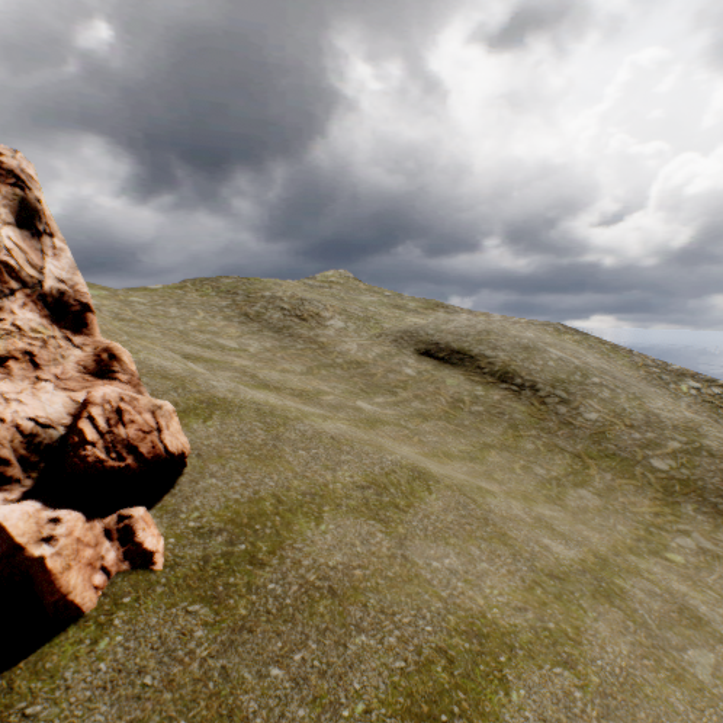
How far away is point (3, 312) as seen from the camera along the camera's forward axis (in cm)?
750

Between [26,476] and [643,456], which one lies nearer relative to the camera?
[26,476]

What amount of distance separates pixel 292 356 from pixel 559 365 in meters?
15.4

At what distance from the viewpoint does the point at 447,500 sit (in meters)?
9.12

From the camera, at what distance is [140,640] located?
4.66 m

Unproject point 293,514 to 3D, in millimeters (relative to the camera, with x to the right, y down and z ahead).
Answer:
(-991, 2277, 6793)

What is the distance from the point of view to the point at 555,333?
143 feet

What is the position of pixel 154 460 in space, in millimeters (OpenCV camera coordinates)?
(-2766, 1351, 6225)

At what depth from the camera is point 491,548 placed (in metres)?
8.03

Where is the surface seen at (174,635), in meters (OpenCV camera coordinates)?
(-1.94, 2.87, 4.79)

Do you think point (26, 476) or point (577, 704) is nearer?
point (577, 704)

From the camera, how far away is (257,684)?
4.52 metres

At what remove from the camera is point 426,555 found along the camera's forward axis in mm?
7031

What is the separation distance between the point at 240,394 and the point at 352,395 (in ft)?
35.6

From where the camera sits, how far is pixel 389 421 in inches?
732

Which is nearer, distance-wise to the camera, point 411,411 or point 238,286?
point 411,411

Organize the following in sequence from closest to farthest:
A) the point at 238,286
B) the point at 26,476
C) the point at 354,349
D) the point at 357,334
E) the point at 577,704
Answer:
the point at 577,704 → the point at 26,476 → the point at 354,349 → the point at 357,334 → the point at 238,286

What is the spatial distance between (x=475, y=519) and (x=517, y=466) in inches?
367

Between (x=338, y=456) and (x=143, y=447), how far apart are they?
153 inches

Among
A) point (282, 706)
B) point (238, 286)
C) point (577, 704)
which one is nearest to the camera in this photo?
point (282, 706)

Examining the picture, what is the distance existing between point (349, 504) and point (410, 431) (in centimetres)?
1064

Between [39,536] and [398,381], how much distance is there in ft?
66.5

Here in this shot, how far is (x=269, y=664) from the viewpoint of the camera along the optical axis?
186 inches
